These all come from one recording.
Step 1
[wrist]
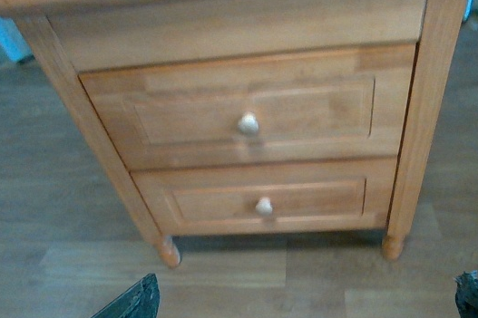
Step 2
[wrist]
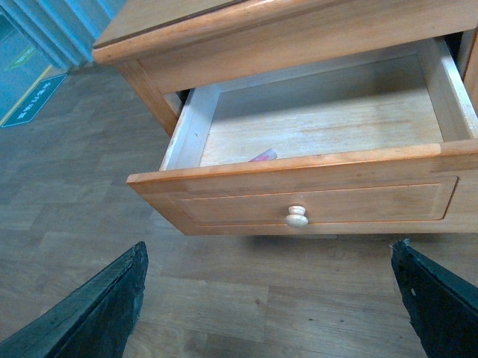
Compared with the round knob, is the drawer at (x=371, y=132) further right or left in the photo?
Right
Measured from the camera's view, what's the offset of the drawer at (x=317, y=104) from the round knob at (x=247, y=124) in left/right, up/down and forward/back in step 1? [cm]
Right 8.2 centimeters, up 2.0 centimeters, back 1.3 centimeters
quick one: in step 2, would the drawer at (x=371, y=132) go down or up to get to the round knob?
Down
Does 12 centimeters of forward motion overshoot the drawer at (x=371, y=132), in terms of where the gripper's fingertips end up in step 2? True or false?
False
